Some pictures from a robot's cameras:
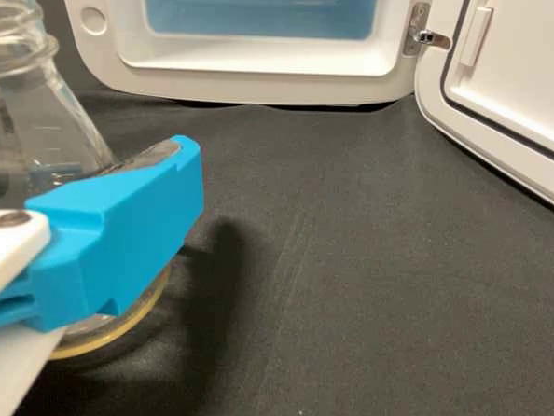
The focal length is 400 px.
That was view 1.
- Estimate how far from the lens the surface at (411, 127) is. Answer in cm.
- 30.3 centimetres
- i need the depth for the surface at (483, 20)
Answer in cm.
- 24.6 centimetres
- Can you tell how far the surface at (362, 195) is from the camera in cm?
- 24.0 centimetres
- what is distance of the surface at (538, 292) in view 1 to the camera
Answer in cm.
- 18.8 centimetres
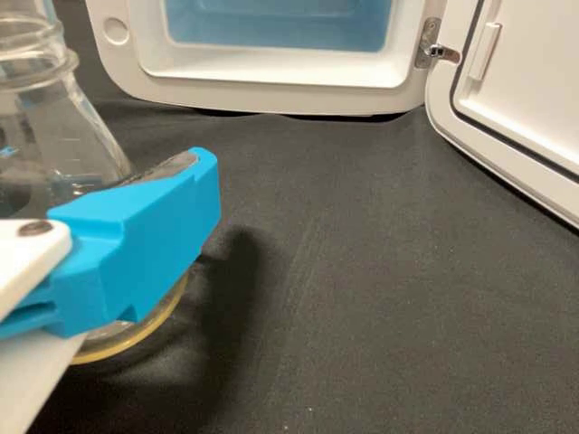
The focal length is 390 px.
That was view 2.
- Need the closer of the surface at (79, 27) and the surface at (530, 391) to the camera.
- The surface at (530, 391)
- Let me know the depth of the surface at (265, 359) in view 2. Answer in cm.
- 16.0 centimetres
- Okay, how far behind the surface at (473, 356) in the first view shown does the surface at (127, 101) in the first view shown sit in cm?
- 16.5 centimetres
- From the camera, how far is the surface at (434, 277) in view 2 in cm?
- 19.7 centimetres
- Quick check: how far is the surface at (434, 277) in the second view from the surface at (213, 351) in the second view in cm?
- 11.2 centimetres
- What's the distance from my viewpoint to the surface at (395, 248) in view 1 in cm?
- 20.6 centimetres
